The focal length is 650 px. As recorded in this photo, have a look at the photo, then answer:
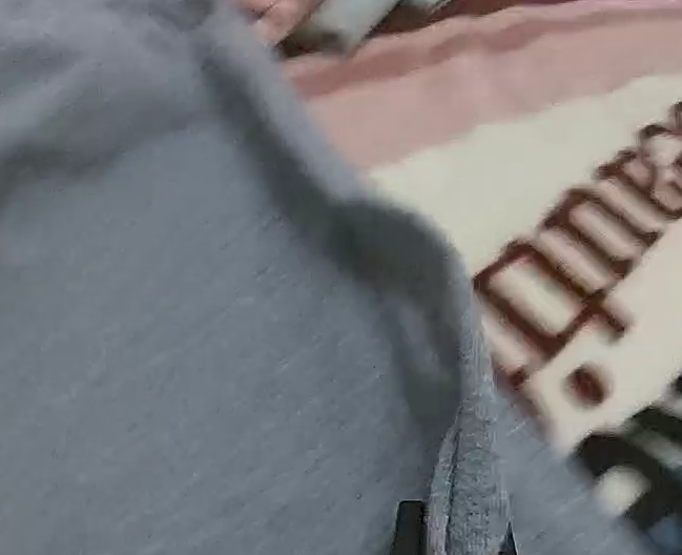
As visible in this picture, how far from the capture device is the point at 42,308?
0.538 ft

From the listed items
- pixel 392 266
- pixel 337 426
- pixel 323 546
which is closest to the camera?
pixel 323 546

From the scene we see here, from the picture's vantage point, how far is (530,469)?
152mm

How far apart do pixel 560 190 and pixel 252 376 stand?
0.133 m

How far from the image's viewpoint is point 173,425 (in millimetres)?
151

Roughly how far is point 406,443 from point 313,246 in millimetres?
65

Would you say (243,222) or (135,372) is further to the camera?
(243,222)

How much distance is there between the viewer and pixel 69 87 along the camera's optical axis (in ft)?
0.569

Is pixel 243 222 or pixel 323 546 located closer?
pixel 323 546

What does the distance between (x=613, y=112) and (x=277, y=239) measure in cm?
16.6

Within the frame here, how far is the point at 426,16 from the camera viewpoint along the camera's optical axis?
0.297m

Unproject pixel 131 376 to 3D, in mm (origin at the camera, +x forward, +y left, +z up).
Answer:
(158, 54, -24)

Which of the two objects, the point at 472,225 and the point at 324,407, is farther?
the point at 472,225

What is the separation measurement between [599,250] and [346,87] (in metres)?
0.118

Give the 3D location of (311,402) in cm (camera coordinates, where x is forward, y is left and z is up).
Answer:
(15.7, 0.7, -3.0)

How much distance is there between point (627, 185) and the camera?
0.230 meters

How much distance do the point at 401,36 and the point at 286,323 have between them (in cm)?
17.1

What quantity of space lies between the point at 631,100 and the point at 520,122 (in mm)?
66

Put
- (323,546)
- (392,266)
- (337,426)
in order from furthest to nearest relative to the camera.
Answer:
1. (392,266)
2. (337,426)
3. (323,546)

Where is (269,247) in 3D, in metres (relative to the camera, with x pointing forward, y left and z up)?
(0.187, 0.021, 0.009)

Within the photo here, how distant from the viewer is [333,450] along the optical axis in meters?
0.148

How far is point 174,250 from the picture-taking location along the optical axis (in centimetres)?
18.2

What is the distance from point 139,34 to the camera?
21.0 centimetres
